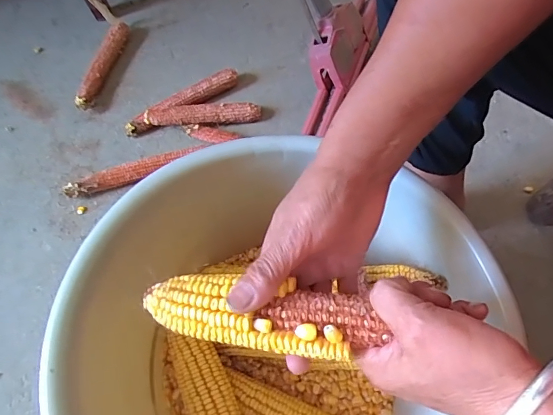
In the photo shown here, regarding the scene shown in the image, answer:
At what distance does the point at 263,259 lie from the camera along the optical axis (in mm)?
255

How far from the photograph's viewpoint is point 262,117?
2.502 feet

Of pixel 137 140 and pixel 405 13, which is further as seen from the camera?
pixel 137 140

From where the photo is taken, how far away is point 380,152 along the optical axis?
26.6 centimetres

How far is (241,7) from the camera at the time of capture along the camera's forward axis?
881 millimetres

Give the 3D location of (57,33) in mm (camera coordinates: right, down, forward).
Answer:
(-443, -352, 822)

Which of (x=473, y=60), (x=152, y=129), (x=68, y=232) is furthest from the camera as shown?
(x=152, y=129)

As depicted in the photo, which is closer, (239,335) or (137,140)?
(239,335)

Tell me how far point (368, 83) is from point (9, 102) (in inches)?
29.75

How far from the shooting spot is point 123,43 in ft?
2.62

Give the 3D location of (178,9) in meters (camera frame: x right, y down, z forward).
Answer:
(-0.209, -0.420, 0.864)

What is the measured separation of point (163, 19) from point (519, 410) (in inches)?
34.98

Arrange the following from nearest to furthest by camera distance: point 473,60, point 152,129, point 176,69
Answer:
1. point 473,60
2. point 152,129
3. point 176,69

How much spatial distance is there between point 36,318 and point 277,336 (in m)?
0.51

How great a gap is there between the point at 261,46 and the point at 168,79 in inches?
8.04

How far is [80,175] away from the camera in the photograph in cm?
70.1

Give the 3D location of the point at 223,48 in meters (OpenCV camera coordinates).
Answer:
(-0.110, -0.329, 0.841)

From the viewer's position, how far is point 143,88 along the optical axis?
79.8 centimetres

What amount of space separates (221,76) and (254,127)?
0.12 metres

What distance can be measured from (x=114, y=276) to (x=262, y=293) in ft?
0.54

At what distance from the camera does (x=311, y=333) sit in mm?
253

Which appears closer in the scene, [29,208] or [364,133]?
[364,133]

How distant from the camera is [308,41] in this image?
0.82 meters
